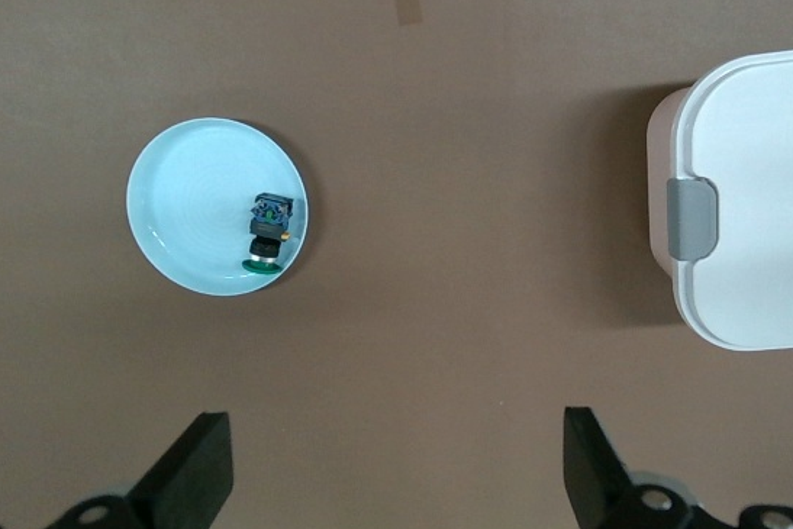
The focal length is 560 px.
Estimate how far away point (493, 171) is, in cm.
57.6
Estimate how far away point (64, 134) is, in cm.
57.2
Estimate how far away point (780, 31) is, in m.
0.546
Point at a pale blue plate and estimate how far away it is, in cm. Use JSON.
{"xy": [197, 177], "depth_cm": 57.7}
